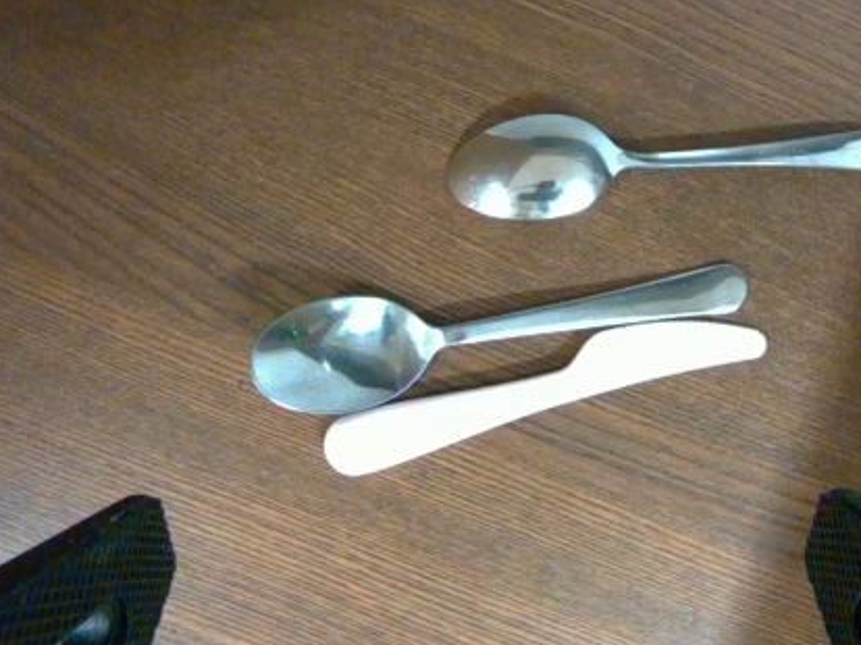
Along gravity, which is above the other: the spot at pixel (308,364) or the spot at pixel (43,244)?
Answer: The spot at pixel (308,364).
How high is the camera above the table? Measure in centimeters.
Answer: 26.3 cm.
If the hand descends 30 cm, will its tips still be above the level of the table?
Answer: No.
